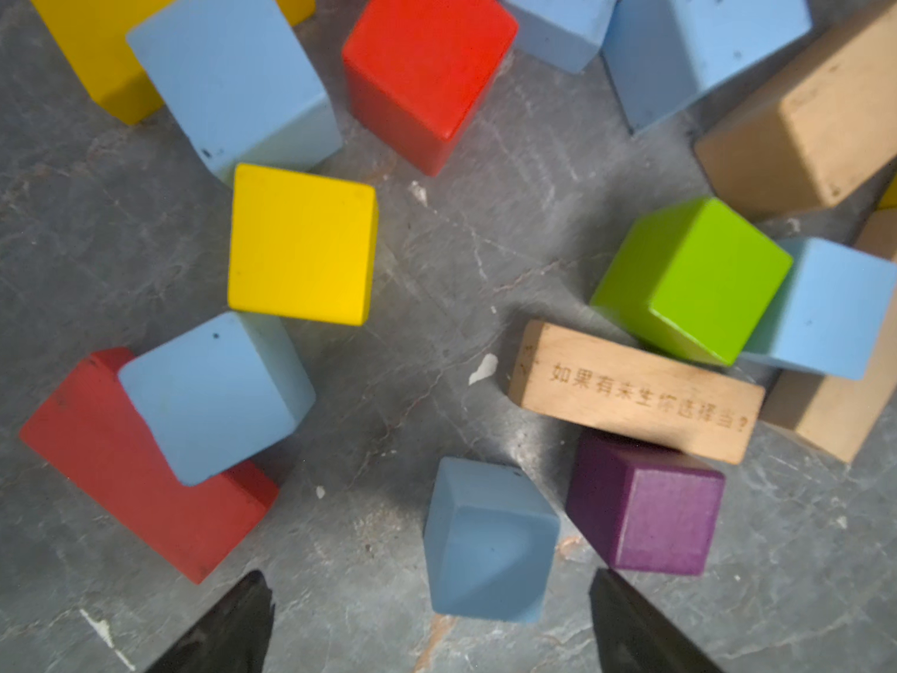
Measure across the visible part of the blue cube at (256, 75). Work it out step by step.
Real size ≈ 3.0 cm
Edge pixels: (179, 125), (302, 47)
Size in pixels = sqrt((302 - 179)^2 + (125 - 47)^2) = 146 px
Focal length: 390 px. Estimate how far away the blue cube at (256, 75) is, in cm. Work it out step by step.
Distance from the camera = focal length * real size / size in pixels = 390 * 3.0 / 146 = 8.0 cm
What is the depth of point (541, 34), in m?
0.105
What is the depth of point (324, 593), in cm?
13.1
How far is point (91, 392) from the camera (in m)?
0.101
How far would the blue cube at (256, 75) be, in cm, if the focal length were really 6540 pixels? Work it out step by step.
Distance from the camera = focal length * real size / size in pixels = 6540 * 3.0 / 146 = 134.4 cm
